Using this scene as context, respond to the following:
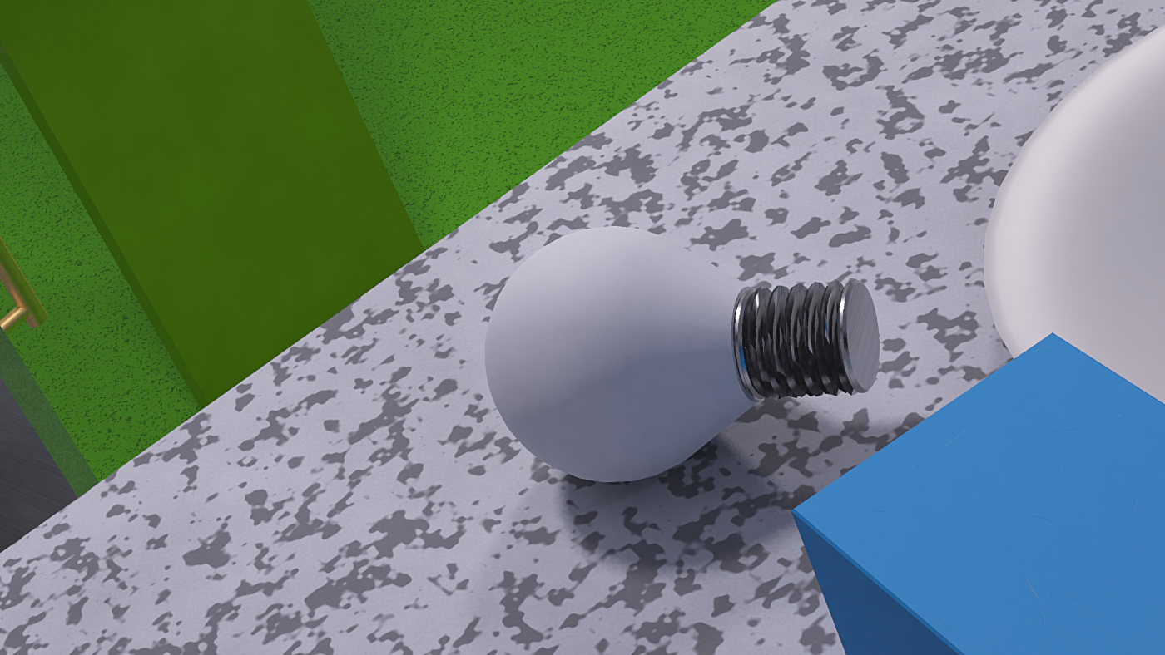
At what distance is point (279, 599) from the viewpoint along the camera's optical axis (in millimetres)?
541

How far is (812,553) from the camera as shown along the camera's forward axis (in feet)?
1.38

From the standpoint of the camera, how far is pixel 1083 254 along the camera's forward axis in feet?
1.71

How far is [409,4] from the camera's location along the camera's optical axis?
2303mm

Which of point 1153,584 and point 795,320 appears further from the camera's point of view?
point 795,320

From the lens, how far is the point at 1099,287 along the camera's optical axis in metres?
0.51

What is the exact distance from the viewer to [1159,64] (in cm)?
56.2

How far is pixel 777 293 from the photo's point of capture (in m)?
0.50

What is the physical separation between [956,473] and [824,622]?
7.9 cm

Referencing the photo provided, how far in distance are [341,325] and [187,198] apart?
1.10 meters

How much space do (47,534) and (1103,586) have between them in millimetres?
313

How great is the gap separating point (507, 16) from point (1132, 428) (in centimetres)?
185.0

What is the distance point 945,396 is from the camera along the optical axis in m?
0.52

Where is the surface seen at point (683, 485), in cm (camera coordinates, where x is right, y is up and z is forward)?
(2.3, -3.7, 52.5)

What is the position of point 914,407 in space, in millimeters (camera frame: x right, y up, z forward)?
(76, -18, 519)

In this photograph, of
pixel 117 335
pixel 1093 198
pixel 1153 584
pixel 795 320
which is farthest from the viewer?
pixel 117 335
